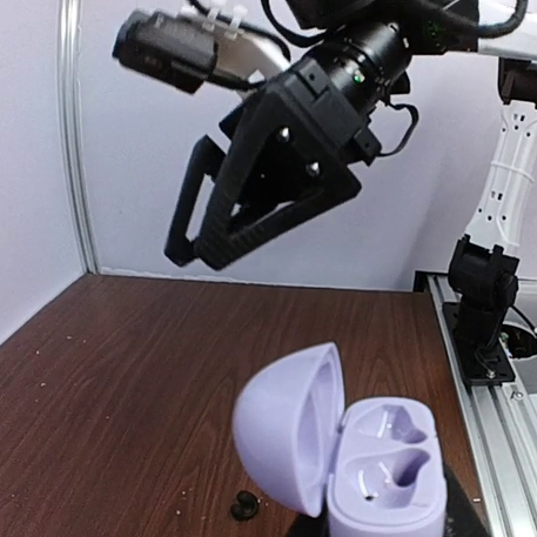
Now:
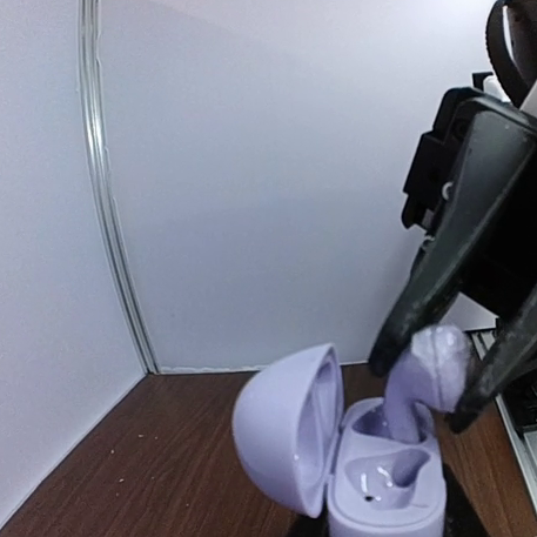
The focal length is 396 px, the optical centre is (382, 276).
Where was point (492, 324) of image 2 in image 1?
[446, 268]
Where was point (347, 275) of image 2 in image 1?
hidden
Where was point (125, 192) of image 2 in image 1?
[91, 75]
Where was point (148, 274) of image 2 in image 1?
[101, 165]
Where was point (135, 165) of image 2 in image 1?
[107, 47]
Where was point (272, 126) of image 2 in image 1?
[259, 24]
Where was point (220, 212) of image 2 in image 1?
[187, 106]
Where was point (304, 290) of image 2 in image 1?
hidden
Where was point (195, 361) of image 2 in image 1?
[137, 264]
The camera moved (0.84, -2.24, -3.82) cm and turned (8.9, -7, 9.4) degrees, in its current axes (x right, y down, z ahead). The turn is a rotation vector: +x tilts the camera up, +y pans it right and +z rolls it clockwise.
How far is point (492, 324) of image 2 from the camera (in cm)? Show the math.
Match in image 1: (446, 268)
Lens distortion: small
Corrected for the turn = (446, 268) rotated by (-8.9, 7, -9.4) degrees = (500, 315)
Parallax in y = 315 - 324 = -9 px, too small to triangulate
Estimated depth ≈ 77.6 cm
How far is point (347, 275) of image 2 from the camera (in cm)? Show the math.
Match in image 1: hidden, so can't triangulate
Estimated depth ≈ 73.8 cm
